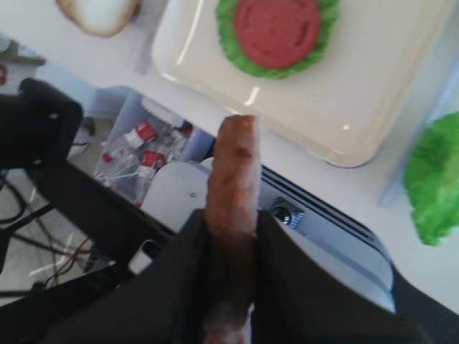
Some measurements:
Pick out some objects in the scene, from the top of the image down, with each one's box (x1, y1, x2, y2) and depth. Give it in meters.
white plastic tray: [152, 0, 454, 167]; 0.331 m
green lettuce leaf: [216, 0, 340, 80]; 0.350 m
bread bun: [57, 0, 138, 37]; 0.383 m
red tomato slice: [235, 0, 321, 69]; 0.324 m
clear plastic bin: [95, 90, 214, 204]; 1.260 m
green lettuce leaf: [405, 113, 459, 246]; 0.280 m

